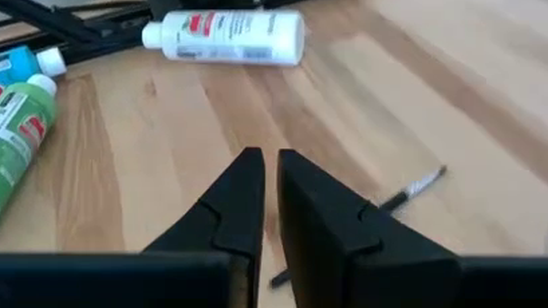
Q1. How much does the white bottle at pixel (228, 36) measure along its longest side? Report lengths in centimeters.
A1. 16.4 centimetres

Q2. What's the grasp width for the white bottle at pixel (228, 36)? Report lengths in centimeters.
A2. 5.0 centimetres

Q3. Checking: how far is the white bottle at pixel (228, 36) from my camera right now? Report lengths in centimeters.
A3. 41.0 centimetres

